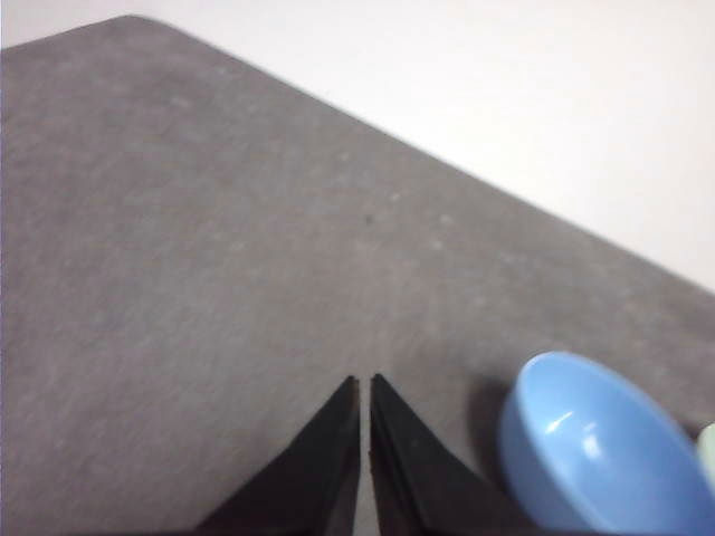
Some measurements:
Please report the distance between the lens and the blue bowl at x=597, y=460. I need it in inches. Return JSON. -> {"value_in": 13.1}
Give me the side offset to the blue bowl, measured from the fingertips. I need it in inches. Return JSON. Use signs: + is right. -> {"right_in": 5.9}
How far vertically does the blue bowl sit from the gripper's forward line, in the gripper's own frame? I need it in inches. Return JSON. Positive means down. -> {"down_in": 6.4}
